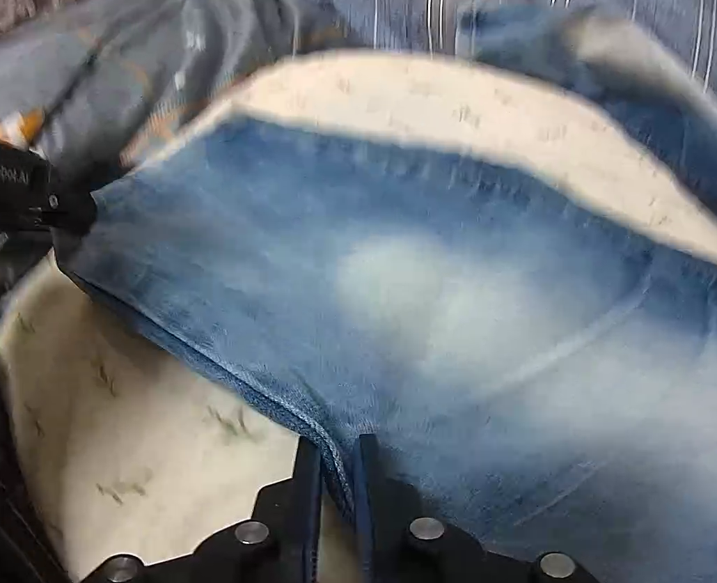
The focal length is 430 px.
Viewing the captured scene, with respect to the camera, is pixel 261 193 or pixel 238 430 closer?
pixel 238 430

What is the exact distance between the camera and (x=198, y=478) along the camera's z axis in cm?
11.3

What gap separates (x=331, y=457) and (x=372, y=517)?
0.03 metres

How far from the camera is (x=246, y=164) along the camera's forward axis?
0.22 meters

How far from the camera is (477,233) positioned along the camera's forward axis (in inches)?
6.91

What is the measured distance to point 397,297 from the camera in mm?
154

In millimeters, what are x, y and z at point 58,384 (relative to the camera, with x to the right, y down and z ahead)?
(-119, 34, 137)

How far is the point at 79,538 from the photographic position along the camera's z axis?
0.333 feet

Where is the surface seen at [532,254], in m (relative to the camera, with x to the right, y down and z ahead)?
(0.072, -0.016, 0.166)

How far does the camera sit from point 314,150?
0.22 metres

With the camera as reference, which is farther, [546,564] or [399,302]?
[399,302]

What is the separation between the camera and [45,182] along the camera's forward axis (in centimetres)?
12.2

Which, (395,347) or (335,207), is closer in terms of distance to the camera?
(395,347)

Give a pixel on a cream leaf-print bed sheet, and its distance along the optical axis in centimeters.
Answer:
(158,438), 12.3 centimeters

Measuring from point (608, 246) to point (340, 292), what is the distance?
12.2 cm

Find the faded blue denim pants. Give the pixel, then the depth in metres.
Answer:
(464, 306), 0.151 metres

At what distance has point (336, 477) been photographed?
0.10 meters

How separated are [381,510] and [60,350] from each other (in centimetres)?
14.7

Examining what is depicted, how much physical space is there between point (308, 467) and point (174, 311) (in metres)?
0.08
